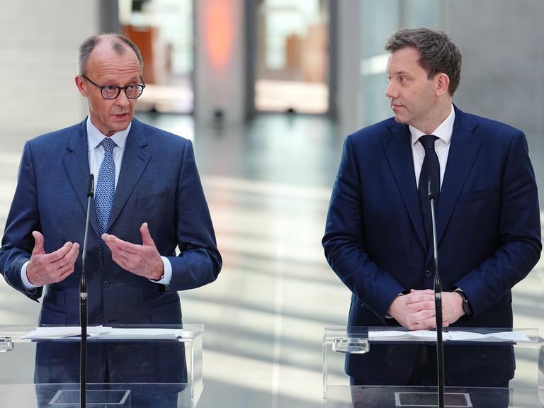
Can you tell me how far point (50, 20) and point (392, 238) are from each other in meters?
33.1

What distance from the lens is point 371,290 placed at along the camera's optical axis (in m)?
5.97

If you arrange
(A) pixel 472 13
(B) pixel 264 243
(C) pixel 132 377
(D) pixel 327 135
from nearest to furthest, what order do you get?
1. (C) pixel 132 377
2. (B) pixel 264 243
3. (A) pixel 472 13
4. (D) pixel 327 135

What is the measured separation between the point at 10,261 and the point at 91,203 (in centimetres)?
32

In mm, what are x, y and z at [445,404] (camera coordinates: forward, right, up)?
(4989, 466, -538)

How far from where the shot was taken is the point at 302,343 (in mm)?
12463

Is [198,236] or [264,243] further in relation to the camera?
[264,243]

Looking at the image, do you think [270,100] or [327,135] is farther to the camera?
[270,100]

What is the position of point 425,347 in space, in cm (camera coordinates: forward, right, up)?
(548, 45, -42)

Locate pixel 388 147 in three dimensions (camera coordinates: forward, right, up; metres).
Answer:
(6.27, 0.39, 0.19)

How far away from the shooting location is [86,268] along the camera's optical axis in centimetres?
606

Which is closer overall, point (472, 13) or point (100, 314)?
point (100, 314)

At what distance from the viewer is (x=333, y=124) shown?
48.9 metres

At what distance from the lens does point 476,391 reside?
16.9 ft

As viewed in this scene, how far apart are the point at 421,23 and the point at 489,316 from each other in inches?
820

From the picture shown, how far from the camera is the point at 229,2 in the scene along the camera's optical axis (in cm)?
4806

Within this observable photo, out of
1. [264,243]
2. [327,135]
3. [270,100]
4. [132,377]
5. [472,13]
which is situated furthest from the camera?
[270,100]

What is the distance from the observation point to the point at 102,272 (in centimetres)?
607

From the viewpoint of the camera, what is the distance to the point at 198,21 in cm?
4809

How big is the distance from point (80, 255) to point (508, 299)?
1457mm

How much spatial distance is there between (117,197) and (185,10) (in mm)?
47629

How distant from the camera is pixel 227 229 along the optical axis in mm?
19439

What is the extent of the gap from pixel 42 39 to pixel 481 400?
34.6m
